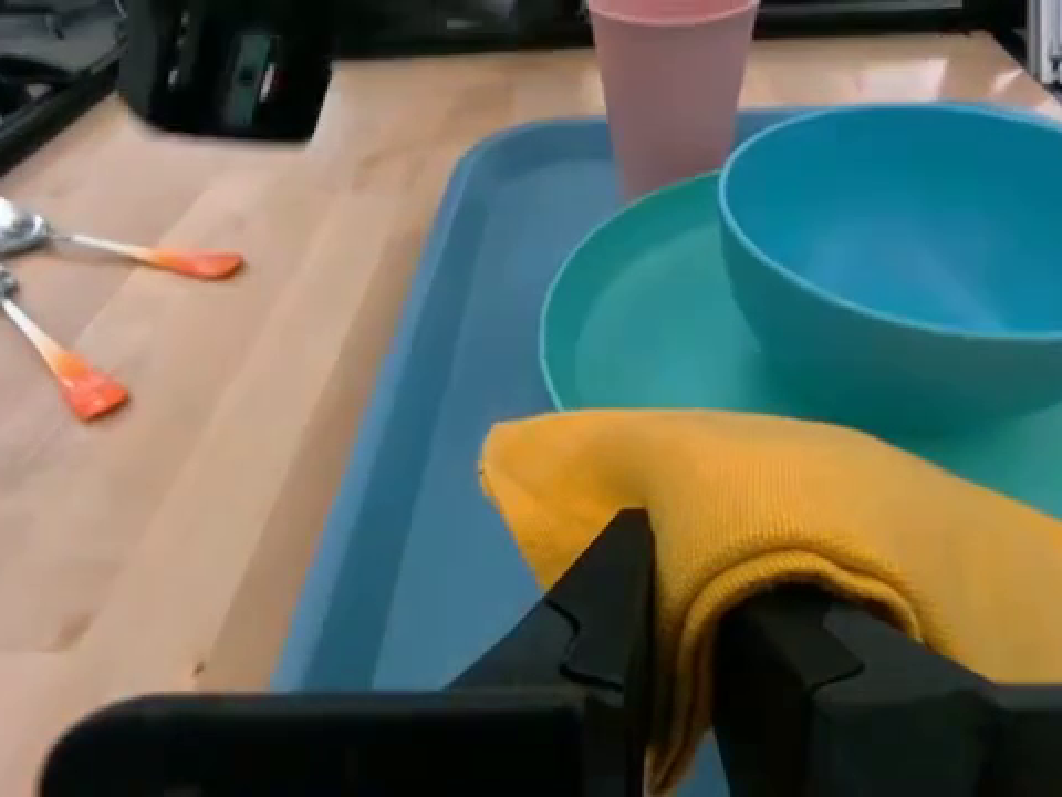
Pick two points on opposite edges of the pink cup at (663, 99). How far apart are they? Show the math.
Real size: about 6.5 cm
Endpoints: (605, 99), (737, 99)
Size in the image = 737 - 605 = 132 px
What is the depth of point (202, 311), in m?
0.365
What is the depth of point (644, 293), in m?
0.326
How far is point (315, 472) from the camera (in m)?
0.280
